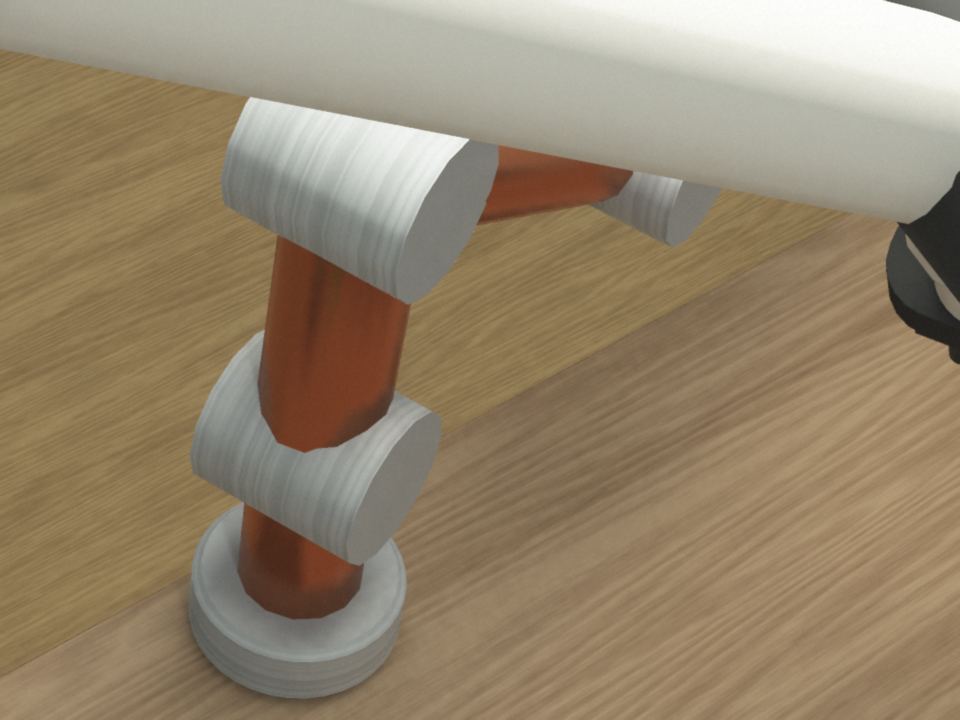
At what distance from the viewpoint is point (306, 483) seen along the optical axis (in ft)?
3.568

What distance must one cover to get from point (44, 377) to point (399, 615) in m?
1.052

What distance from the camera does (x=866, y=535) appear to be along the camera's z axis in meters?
1.289

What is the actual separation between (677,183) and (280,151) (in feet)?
0.618

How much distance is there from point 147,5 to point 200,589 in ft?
1.745

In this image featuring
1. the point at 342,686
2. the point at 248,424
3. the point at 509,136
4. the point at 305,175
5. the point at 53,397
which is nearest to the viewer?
the point at 509,136

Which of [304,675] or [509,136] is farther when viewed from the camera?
[304,675]

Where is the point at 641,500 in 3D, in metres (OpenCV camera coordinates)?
(0.078, 0.068, 1.286)

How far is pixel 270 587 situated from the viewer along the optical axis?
1.156 m

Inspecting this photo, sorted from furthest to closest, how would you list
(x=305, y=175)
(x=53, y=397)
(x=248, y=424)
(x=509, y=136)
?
(x=53, y=397), (x=248, y=424), (x=305, y=175), (x=509, y=136)

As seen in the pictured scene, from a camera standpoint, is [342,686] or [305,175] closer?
[305,175]

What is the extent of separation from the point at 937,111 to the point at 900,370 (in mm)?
567

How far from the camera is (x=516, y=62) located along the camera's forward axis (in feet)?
2.409

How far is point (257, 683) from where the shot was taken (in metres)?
1.172

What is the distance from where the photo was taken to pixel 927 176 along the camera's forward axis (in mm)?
820

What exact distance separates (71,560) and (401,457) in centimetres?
101.0

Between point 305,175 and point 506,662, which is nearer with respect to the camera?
point 305,175

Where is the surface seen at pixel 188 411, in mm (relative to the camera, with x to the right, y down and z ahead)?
(-238, 42, 2180)

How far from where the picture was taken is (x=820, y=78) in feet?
2.581

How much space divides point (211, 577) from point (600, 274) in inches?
47.52

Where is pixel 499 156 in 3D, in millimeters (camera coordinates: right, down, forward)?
(8, -79, 1034)

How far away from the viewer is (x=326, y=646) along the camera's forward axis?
1.159 metres

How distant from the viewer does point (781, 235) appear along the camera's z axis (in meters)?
2.414
